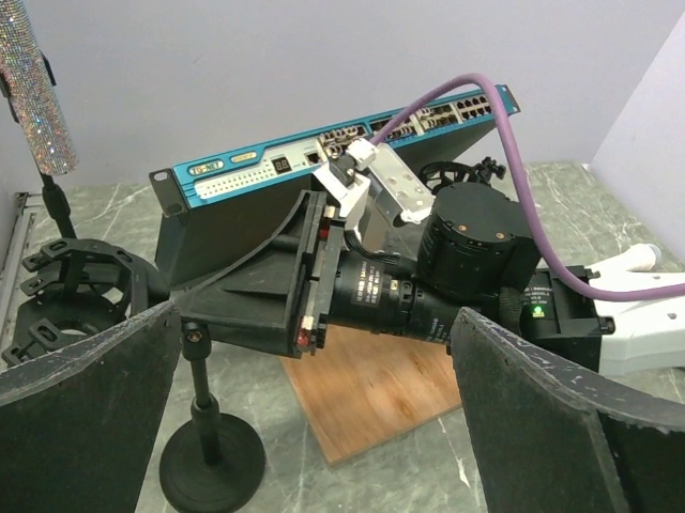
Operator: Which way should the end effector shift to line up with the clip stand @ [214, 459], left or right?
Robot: left
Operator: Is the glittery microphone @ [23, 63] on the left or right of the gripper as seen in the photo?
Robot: left
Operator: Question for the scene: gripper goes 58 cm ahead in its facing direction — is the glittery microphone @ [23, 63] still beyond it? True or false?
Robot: false
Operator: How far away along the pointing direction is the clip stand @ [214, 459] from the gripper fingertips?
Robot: 5.8 cm
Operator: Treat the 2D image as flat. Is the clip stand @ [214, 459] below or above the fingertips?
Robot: below
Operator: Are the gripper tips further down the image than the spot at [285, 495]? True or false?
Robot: false
